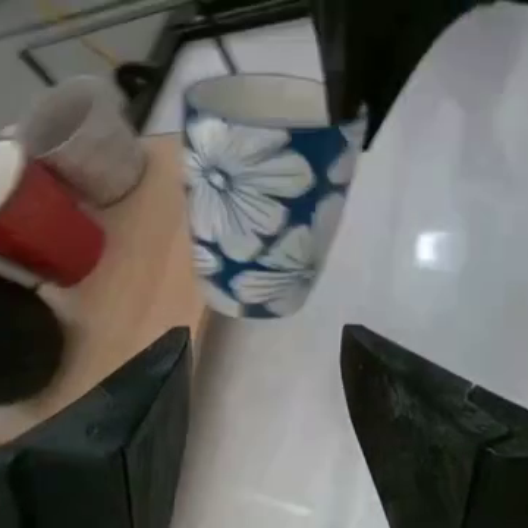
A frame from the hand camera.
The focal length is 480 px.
To center on the reddish mug seen at [8, 207], the arm must translate left.
Measured along the approach axis, the fingertips are short of the reddish mug seen at [8, 207] by 26.0 centimetres.
